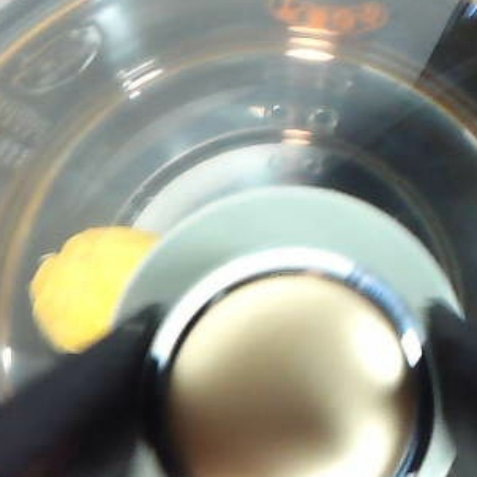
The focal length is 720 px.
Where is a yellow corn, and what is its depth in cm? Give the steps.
Pixel: (84, 285)
Edge pixels: (50, 341), (113, 226)
Apparent span = √((113 − 50)² + (341 − 226)²) = 131 px
Actual span ≈ 3.8 cm
Distance = focal length × actual span ÷ apparent span = 720 × 3.8 ÷ 131 = 20.9 cm
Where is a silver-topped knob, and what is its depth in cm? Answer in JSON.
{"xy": [291, 281], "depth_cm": 10.7}
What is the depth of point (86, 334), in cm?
20.5
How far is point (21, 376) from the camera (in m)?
0.210
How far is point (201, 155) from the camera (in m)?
0.229
